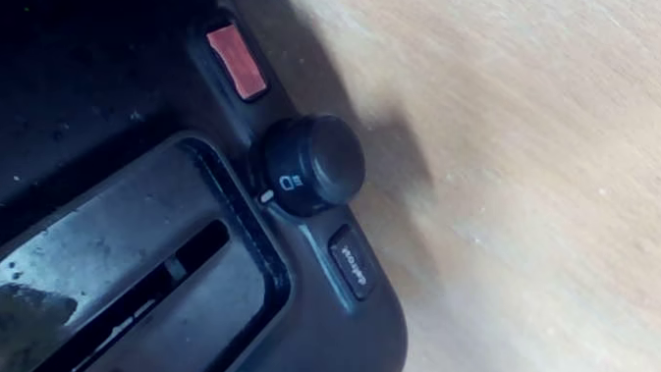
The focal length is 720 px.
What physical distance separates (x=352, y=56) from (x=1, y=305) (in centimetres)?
17.1

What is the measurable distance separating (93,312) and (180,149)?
0.197 feet

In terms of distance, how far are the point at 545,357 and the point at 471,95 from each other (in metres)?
0.134

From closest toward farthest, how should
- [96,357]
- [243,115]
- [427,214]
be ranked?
[96,357] < [243,115] < [427,214]

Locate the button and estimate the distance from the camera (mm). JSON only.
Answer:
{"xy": [350, 260], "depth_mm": 290}

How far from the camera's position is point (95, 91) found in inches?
8.92

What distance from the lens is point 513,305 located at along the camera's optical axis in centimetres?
32.9

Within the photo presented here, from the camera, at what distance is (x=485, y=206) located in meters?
0.311

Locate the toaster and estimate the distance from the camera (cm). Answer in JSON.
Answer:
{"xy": [7, 50], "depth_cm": 21.1}

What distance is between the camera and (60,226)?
208 mm

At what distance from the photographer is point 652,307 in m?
0.291

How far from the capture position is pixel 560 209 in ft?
0.959

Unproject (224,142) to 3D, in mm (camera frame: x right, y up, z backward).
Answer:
(-36, 15, -257)

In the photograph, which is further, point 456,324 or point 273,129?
point 456,324

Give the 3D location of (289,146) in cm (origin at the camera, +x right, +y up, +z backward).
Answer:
(-1.5, 1.4, -26.2)

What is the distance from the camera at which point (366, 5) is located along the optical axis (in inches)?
11.61

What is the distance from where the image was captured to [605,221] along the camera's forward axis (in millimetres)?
284

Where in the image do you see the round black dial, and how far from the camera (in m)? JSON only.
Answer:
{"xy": [312, 164], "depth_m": 0.259}

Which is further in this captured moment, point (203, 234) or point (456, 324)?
point (456, 324)

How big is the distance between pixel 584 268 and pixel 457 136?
79 mm
